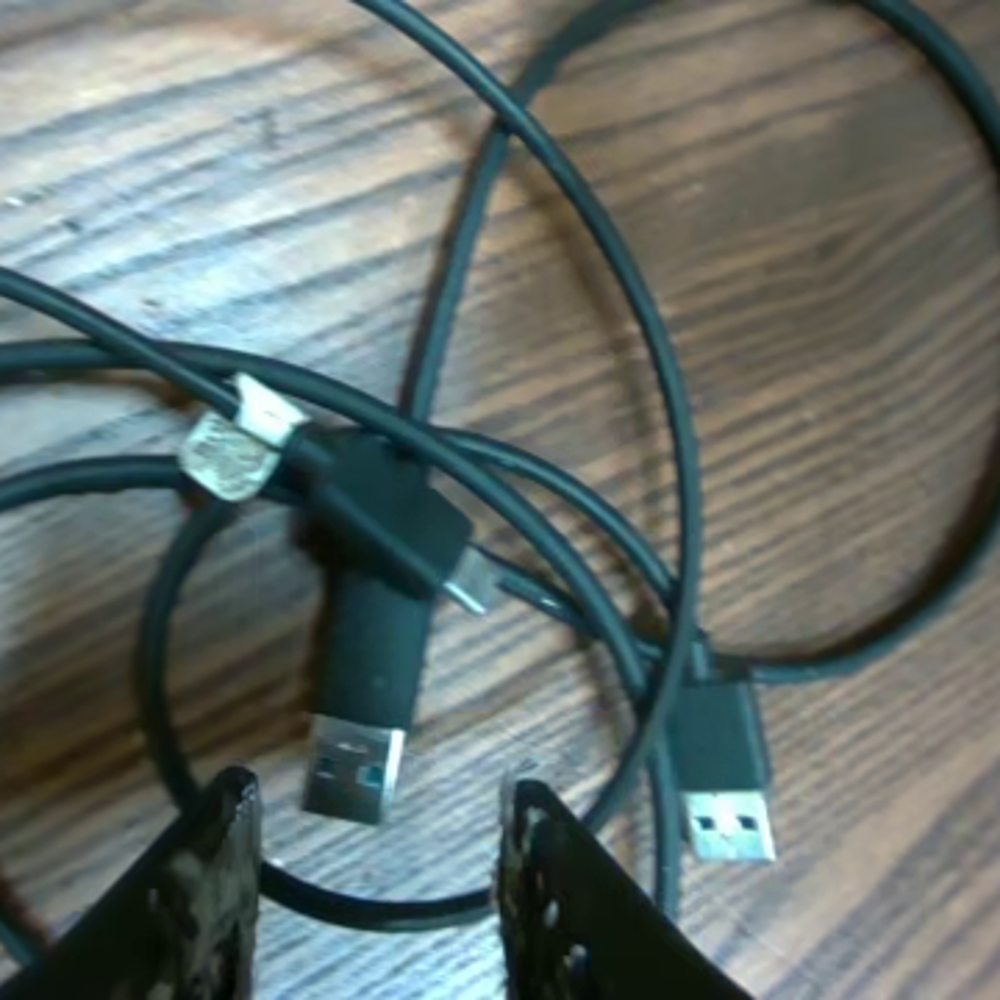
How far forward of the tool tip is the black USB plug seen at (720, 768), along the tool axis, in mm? Still 33 mm.
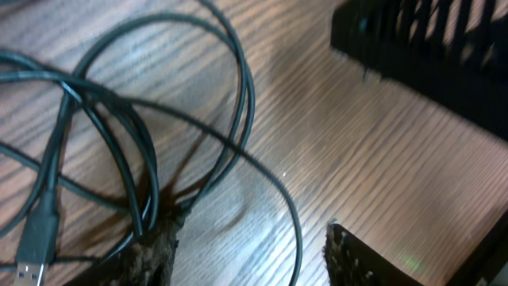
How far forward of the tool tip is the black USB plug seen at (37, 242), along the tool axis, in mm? Still 22 mm.
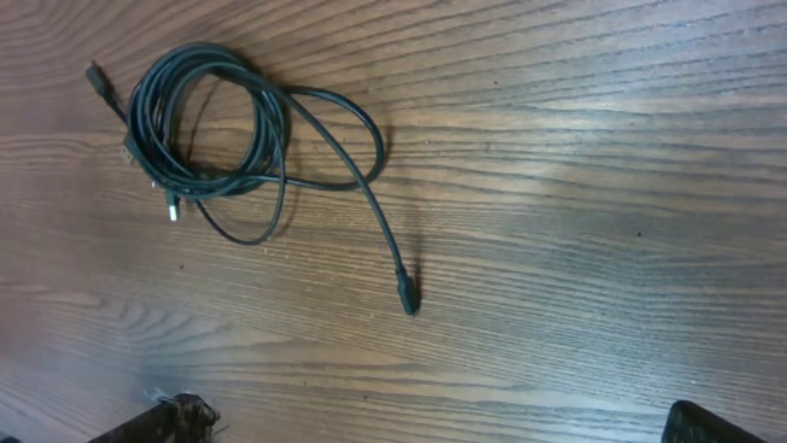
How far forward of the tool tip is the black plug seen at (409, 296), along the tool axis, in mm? Still 184 mm.
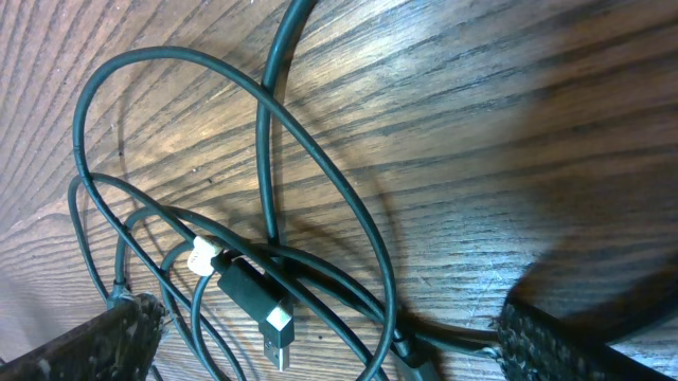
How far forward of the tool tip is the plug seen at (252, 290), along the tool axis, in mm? Still 19 mm.
